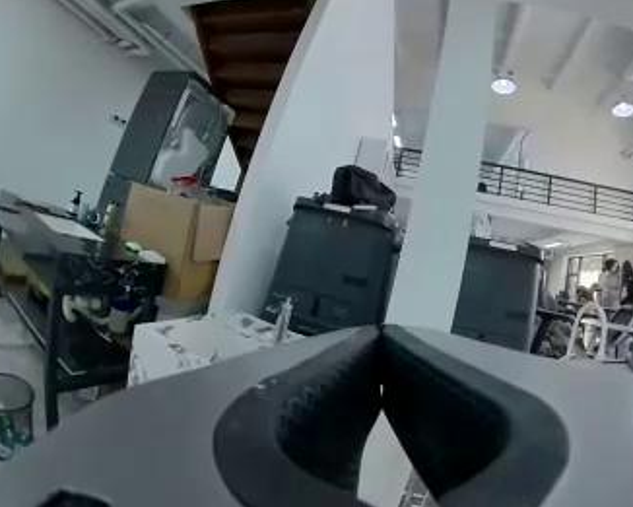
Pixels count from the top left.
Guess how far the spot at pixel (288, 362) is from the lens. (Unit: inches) 3.6
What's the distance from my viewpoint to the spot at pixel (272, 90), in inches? 99.9
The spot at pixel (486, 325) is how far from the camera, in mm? 1187
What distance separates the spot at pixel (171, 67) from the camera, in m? 3.021
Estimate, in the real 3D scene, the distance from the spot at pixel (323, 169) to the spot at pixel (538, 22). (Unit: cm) 429.9
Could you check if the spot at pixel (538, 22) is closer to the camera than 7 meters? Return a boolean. true
